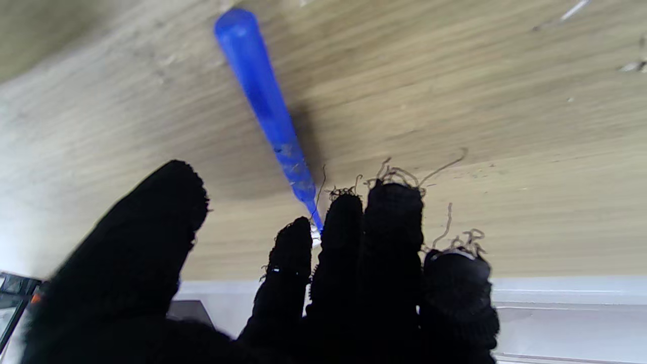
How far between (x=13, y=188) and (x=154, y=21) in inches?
10.12

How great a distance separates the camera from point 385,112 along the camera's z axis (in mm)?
121

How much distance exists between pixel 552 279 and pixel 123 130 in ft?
1.533

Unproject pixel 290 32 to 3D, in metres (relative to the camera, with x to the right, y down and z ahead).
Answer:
(-0.009, -0.053, 0.092)

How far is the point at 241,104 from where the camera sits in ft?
0.405

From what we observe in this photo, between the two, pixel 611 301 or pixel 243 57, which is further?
pixel 611 301

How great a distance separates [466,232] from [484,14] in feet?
0.637

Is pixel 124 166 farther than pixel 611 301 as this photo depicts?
No

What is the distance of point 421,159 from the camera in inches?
5.90

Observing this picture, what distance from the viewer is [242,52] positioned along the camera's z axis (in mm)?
86

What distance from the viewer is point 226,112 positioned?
0.423 feet

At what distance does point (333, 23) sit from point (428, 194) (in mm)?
131

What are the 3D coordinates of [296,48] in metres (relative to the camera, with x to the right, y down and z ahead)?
(-0.007, -0.050, 0.097)

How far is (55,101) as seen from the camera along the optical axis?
0.429ft

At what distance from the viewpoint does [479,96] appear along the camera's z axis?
109 millimetres

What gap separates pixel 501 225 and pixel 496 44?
173mm

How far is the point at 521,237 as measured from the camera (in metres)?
0.237

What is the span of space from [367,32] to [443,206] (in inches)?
5.65

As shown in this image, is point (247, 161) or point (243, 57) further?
point (247, 161)

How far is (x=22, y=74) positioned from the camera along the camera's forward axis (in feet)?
0.382

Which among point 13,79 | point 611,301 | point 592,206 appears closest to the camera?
point 13,79

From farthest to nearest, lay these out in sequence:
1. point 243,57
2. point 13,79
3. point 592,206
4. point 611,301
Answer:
point 611,301 > point 592,206 > point 13,79 > point 243,57

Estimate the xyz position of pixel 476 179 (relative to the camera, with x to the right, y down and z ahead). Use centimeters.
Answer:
(9.4, -0.8, 16.2)
